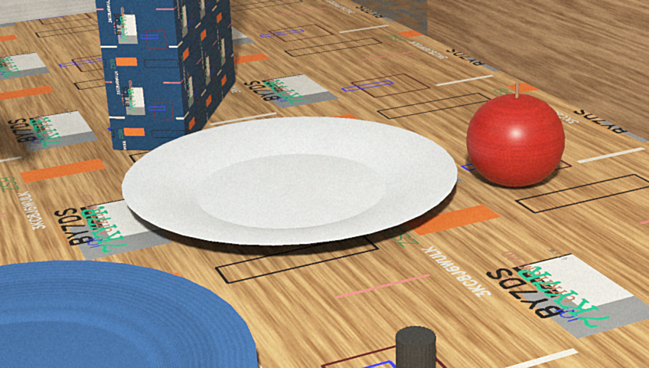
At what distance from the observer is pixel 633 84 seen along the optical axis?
1.066 meters

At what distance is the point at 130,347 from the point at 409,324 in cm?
14.4

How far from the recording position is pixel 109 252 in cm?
65.6

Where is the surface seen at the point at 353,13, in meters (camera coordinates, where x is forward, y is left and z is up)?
(1.184, -0.031, 0.186)

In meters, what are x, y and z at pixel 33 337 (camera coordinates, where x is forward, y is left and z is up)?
(0.557, 0.150, -0.079)

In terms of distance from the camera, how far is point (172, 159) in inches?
29.94

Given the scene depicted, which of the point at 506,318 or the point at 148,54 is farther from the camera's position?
the point at 148,54

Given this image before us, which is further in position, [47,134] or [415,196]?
[47,134]

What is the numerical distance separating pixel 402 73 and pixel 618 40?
249 millimetres

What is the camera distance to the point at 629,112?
1080 millimetres

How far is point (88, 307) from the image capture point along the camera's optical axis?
57.7cm

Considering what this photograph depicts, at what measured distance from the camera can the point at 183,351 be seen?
0.529 metres

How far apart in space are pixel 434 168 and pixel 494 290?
0.150 m

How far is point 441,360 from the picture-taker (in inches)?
20.89

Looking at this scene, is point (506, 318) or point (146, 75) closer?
point (506, 318)

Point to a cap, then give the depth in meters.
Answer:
(415, 347), 0.510 meters

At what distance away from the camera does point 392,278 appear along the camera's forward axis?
61.1cm

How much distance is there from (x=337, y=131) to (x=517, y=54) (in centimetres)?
50.8
